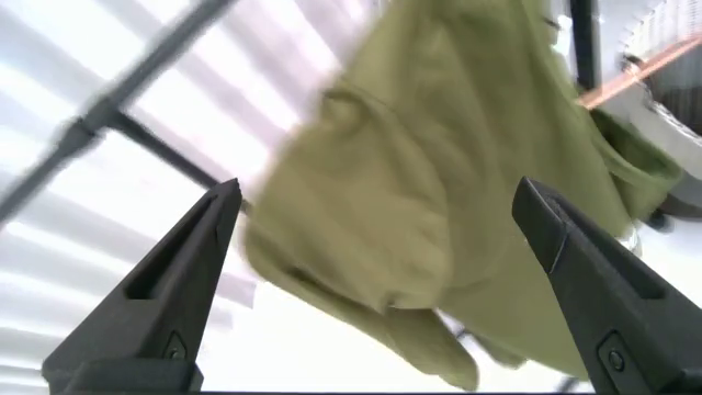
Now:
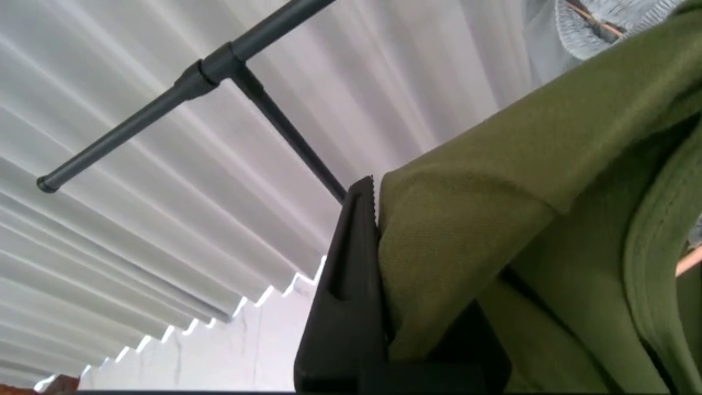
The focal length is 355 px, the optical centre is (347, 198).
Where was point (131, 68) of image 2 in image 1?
out of view
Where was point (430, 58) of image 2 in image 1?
[303, 79]
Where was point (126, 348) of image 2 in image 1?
out of view
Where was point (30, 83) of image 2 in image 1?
out of view
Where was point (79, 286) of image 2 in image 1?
out of view
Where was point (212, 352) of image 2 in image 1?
out of view
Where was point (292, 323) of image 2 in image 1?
[249, 369]
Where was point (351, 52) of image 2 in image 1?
[229, 89]
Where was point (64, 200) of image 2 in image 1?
out of view
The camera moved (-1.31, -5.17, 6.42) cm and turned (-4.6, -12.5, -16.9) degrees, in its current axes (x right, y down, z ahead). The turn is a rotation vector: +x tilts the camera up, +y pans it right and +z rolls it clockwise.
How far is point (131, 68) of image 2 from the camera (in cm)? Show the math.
Same point in image 1: out of view, so can't triangulate
Estimated depth ~ 99.6 cm
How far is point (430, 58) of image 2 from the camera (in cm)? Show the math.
Same point in image 1: (303, 79)
Lens distortion: small
With the camera's turn undone = (303, 79) rotated by (4.6, 12.5, 16.9) degrees = (422, 49)
Shift in y = 49 - 58 = -9 px, too small to triangulate
Estimated depth ~ 104.5 cm
